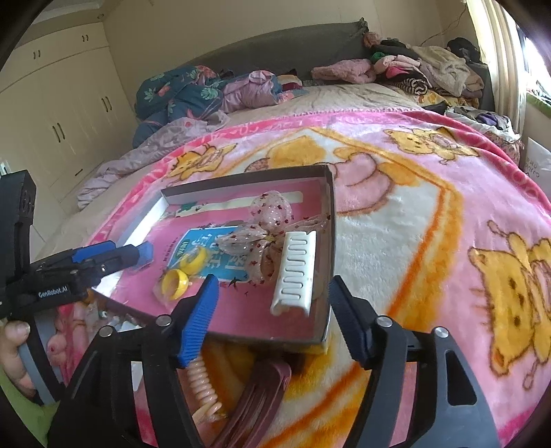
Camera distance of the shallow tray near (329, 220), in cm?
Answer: Approximately 19.6 cm.
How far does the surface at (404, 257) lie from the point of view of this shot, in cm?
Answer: 17.6 cm, roughly.
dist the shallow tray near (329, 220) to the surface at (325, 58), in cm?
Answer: Just about 189.9 cm.
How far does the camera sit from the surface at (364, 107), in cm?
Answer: I'd say 67.5 cm.
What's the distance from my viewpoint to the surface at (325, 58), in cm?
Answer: It's roughly 136.0 cm from the lens.
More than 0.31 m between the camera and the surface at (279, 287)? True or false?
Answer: False
